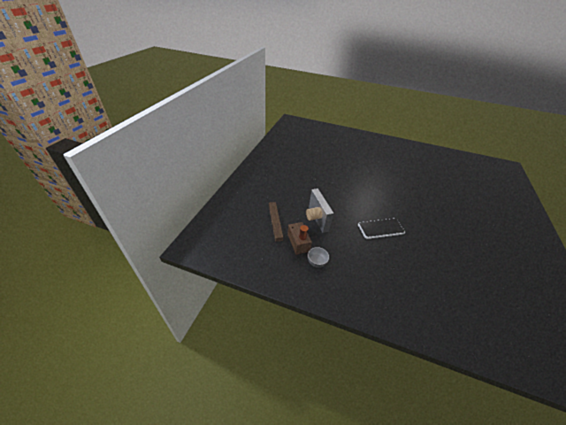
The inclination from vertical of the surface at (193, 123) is 0 degrees.
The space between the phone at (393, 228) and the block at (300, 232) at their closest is 8.1 inches.
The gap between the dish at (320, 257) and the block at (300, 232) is 0.4 inches.
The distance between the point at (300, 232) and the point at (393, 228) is 14.3 inches.
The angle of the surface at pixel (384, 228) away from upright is 90 degrees.
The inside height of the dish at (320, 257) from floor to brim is 1.0 inches.
